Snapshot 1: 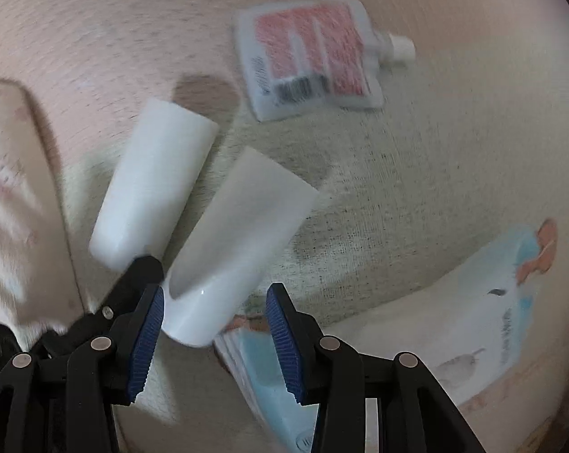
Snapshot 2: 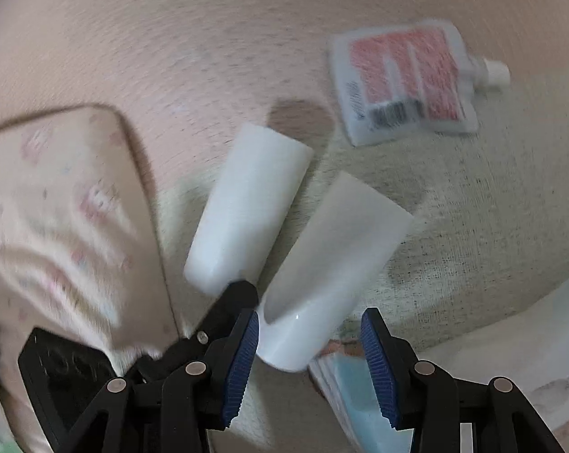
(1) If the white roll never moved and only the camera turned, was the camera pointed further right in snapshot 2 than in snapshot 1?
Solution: No
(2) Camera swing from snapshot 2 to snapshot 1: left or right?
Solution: Right
